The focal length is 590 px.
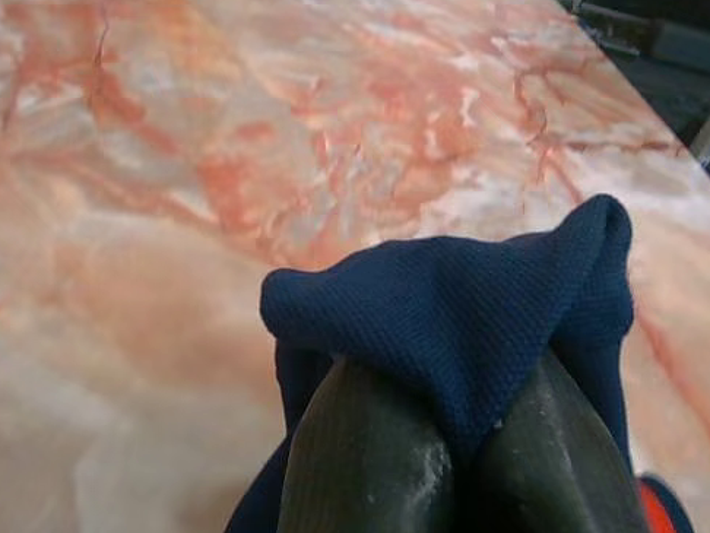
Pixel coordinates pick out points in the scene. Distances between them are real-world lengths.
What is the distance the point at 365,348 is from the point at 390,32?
1.659 ft

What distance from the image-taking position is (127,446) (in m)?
0.18

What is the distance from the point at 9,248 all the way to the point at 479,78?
1.233 feet

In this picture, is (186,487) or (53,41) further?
(53,41)

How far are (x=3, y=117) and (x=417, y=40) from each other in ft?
1.13

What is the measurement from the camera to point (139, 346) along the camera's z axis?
0.21m

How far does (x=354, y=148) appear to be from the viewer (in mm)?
344

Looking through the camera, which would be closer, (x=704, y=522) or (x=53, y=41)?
(x=704, y=522)

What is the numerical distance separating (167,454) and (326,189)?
0.536 feet

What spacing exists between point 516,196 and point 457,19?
33.9 cm

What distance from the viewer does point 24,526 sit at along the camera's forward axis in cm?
15.7

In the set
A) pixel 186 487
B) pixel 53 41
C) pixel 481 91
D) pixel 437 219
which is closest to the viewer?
pixel 186 487

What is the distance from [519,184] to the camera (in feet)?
1.17

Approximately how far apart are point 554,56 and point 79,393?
1.806 feet

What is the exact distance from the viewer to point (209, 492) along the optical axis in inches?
6.78

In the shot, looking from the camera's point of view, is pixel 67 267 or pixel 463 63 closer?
pixel 67 267

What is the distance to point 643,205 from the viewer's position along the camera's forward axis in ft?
1.22

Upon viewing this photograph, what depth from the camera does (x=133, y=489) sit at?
169mm

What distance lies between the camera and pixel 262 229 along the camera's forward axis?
268mm

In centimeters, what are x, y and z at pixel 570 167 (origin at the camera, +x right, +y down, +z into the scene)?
(14.6, -6.6, 39.2)

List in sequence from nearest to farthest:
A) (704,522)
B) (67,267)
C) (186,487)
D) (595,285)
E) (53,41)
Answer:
(595,285), (186,487), (704,522), (67,267), (53,41)

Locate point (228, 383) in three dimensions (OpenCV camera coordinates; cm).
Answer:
(-4.2, 4.0, 20.2)

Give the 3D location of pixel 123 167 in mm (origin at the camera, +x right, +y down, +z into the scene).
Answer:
(-108, -46, 284)
